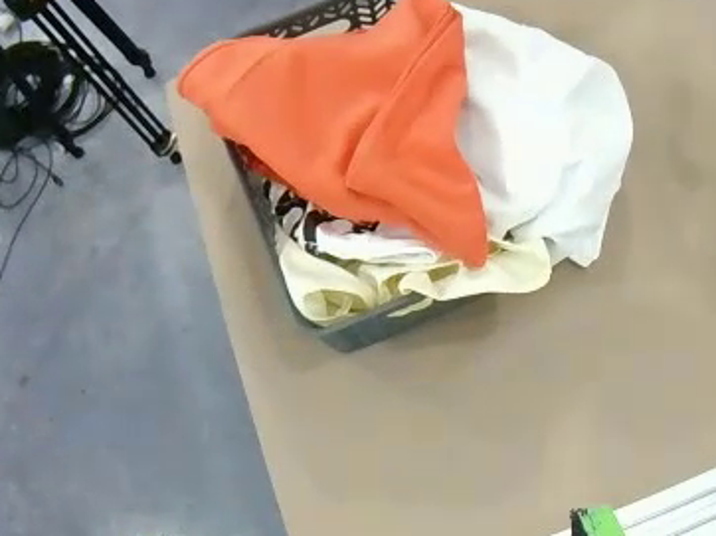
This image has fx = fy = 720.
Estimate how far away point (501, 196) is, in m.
0.53
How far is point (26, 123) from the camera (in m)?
1.85
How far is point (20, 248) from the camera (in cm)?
177.5
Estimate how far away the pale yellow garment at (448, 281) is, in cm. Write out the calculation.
Actual size ≈ 19.9 cm
Edges: (284, 276), (545, 284)
Apparent size = √((545 - 284)² + (284 - 276)²) = 261 px
Depth = focal length · actual size / apparent size = 720 · 19.9 / 261 = 54.9 cm
